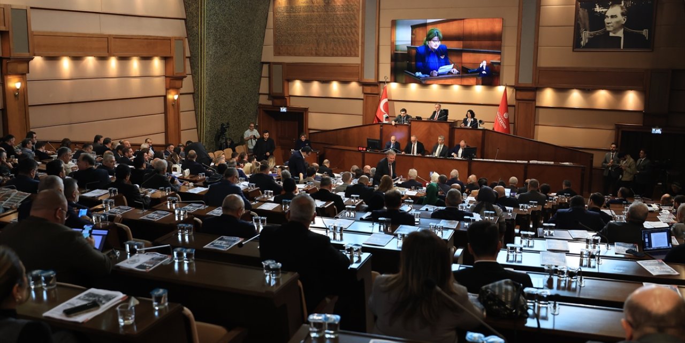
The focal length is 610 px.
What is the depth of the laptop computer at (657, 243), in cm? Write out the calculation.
Edges: (657, 227), (657, 258)
Real size ≈ 24.7 cm
Apparent size = 258 - 227 = 31 px
Distance from the camera = focal length × real size / apparent size = 610 × 24.7 / 31 = 486.0 cm
